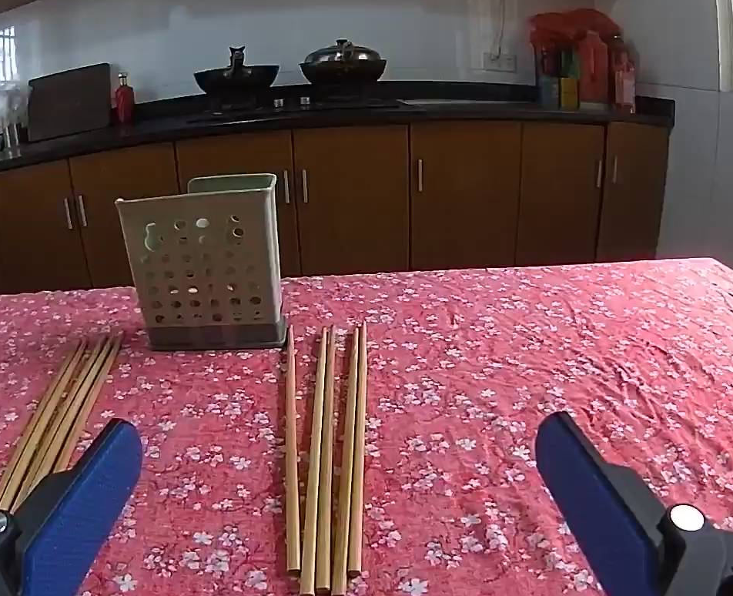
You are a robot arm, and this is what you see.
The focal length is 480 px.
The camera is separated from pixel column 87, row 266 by 143.1 centimetres.
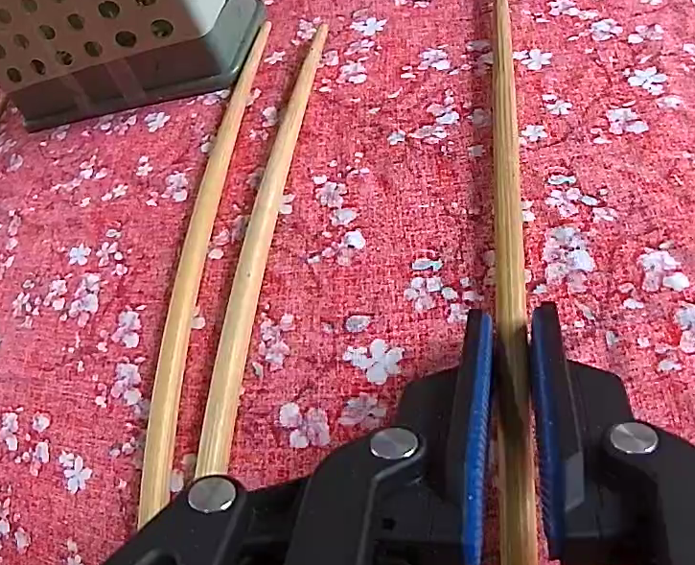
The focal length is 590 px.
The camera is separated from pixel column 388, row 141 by 17.2 centimetres.
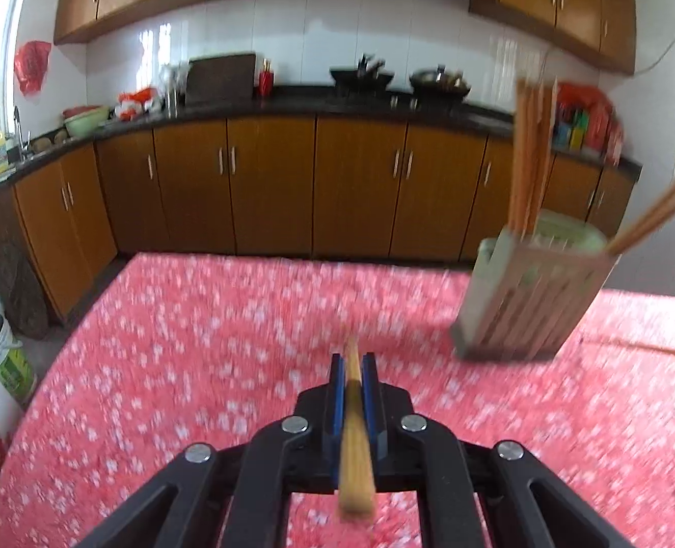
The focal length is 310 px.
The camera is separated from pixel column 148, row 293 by 33.7 centimetres.
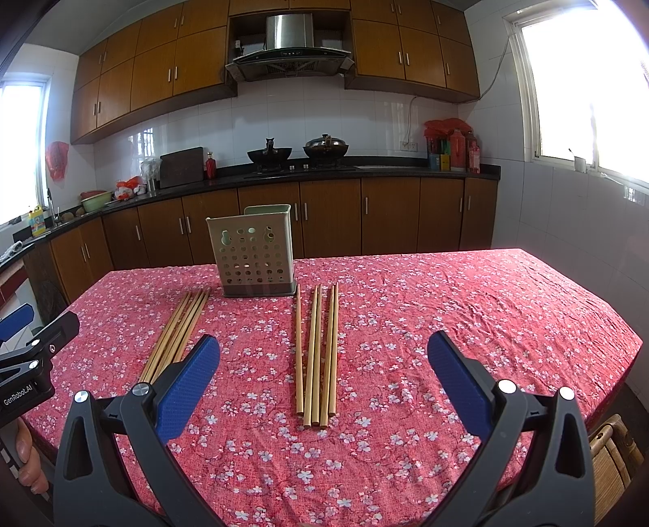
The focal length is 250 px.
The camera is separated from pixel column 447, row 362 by 8.6 centimetres.
